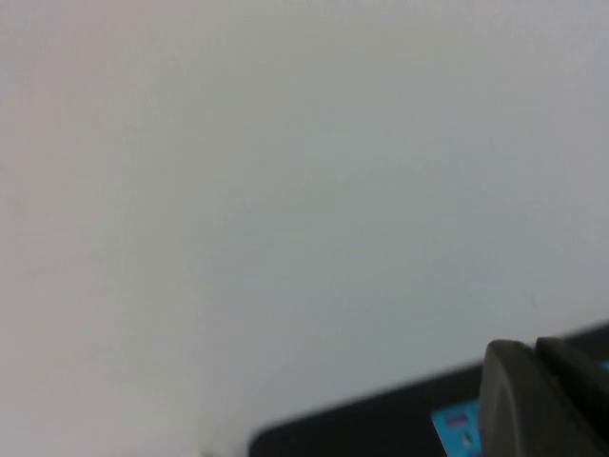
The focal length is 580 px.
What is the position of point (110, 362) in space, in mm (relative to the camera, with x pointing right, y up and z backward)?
(-236, -154, -702)

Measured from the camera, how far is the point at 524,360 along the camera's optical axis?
0.332 feet

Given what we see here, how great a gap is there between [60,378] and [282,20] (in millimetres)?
487

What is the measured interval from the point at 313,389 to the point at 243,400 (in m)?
0.095

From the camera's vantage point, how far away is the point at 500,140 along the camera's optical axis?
68.2cm

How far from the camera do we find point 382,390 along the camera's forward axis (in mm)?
790

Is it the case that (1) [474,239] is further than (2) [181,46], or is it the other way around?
(1) [474,239]

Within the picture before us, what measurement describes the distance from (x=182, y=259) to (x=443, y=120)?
34.1cm

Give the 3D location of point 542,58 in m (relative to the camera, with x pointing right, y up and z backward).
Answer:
(0.263, 0.196, -0.651)

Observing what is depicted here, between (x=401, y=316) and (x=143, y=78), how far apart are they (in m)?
0.429

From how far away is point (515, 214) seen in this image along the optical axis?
72.0 cm

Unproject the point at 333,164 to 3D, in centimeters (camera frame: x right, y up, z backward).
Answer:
(3.1, 8.0, -66.3)

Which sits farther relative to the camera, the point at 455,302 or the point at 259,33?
the point at 455,302

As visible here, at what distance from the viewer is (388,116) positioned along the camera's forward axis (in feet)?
2.136

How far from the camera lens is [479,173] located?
0.694m

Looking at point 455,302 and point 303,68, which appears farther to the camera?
point 455,302

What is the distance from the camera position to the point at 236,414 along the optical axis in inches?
30.17

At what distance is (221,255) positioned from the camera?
0.679 metres

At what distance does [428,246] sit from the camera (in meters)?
0.723

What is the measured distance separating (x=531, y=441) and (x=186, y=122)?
57.6 cm

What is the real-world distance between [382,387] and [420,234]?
8.95 inches
